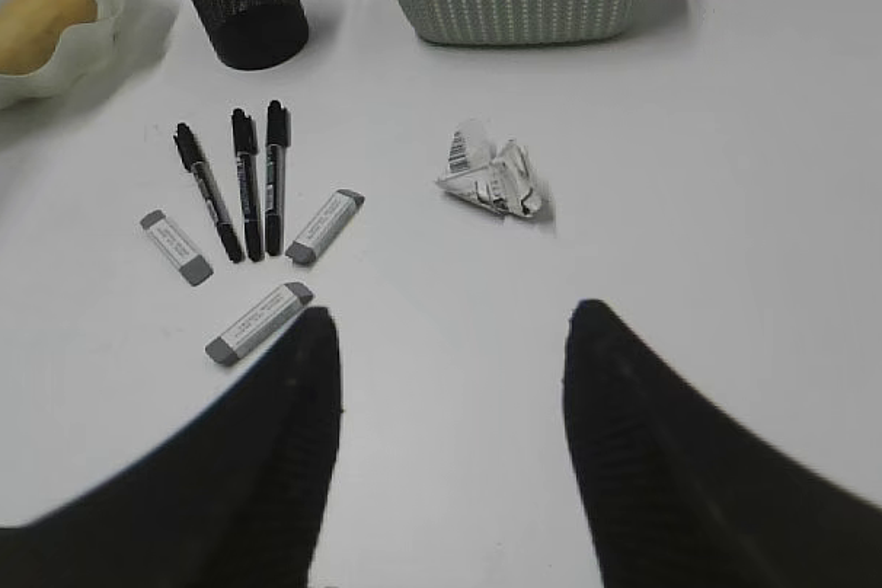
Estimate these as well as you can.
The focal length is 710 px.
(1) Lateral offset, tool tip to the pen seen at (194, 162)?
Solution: 16.6 centimeters to the left.
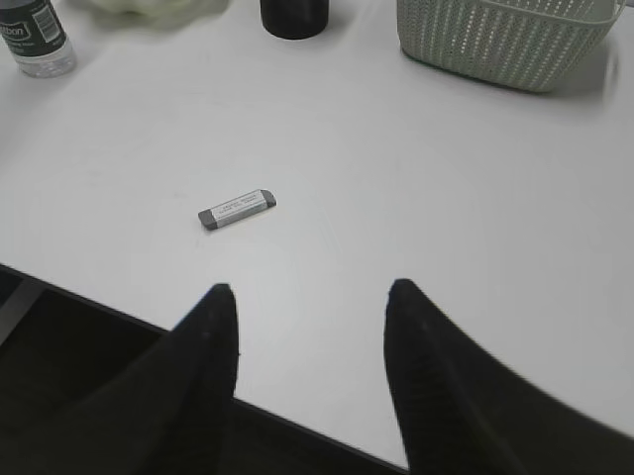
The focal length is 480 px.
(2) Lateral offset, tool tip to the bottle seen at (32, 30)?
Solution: 24.4 centimeters to the left.
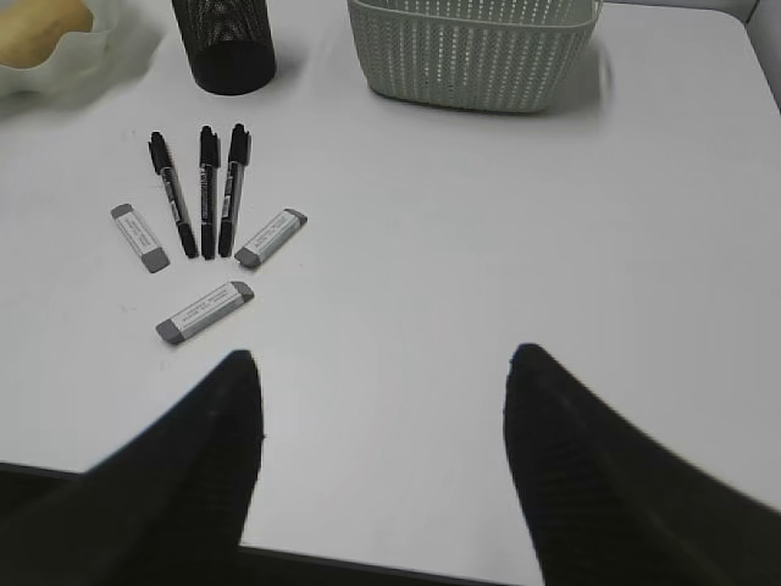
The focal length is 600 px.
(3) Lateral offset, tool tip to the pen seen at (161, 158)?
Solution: 16.7 centimeters to the left.
